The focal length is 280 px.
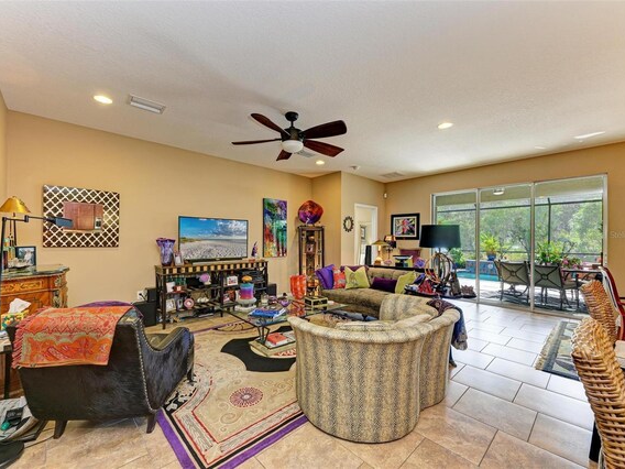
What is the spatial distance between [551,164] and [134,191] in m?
7.25

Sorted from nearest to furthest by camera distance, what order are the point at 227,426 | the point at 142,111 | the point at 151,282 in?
1. the point at 227,426
2. the point at 142,111
3. the point at 151,282

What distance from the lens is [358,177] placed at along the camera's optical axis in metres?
6.84

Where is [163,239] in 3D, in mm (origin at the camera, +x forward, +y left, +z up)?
(4334, 2402, -78)

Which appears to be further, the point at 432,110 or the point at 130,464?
the point at 432,110

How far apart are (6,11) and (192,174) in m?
3.10

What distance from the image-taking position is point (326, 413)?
197 cm

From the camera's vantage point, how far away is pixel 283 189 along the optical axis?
20.9 feet

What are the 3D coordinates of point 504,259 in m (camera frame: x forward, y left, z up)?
(5.95, -3.89, -0.50)

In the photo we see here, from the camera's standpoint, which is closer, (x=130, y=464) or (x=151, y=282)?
(x=130, y=464)

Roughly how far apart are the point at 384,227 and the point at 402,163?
2.21m

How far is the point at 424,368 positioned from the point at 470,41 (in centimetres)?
259

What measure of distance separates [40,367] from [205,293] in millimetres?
3222

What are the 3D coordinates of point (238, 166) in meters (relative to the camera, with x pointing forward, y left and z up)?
(5.56, 1.52, 1.37)

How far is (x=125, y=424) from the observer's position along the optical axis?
79.1 inches

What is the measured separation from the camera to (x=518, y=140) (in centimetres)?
453

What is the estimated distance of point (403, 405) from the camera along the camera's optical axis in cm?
194

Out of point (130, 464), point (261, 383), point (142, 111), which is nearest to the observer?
point (130, 464)

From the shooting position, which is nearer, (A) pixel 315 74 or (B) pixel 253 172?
(A) pixel 315 74

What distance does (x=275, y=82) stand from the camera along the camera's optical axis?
2.74m

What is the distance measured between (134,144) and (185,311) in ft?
9.16

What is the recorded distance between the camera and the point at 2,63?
2344mm

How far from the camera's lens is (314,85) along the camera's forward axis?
2.82 m
